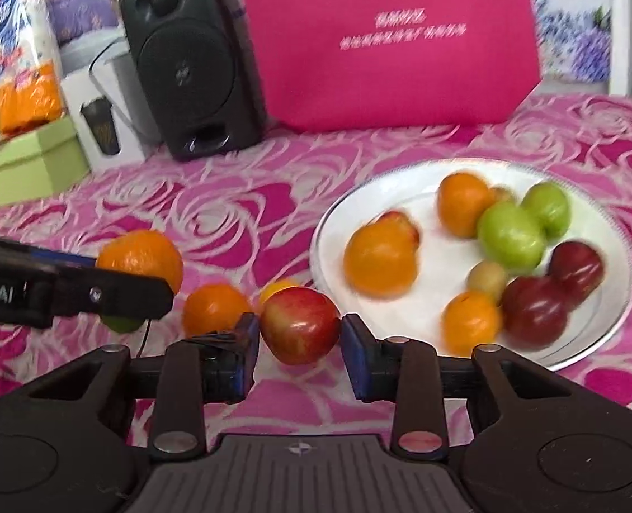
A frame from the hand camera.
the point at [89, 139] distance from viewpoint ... 49.6 centimeters
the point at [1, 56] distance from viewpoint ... 42.8 centimeters
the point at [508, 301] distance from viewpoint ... 19.3 centimeters
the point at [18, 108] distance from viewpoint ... 44.8 centimeters
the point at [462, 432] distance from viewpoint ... 15.6 centimeters
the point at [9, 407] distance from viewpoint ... 5.6 centimeters
